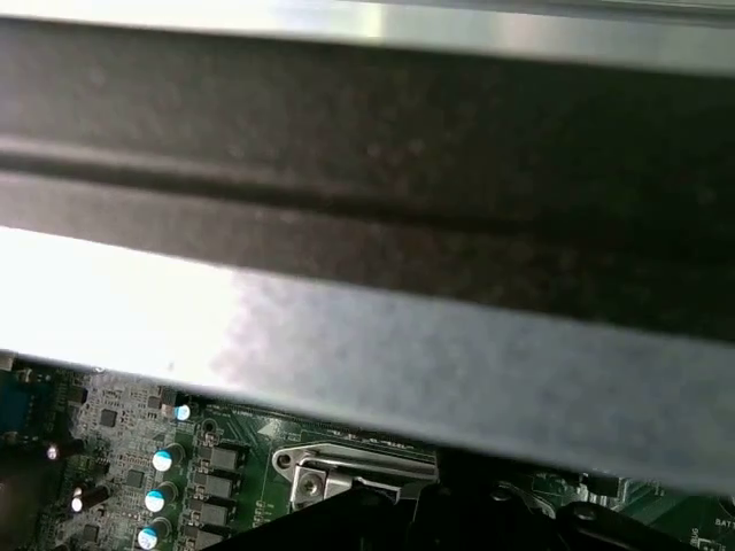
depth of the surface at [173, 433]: 17.8 cm
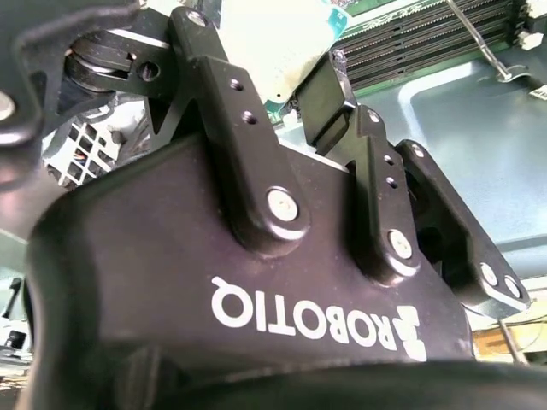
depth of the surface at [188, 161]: 7.6 cm
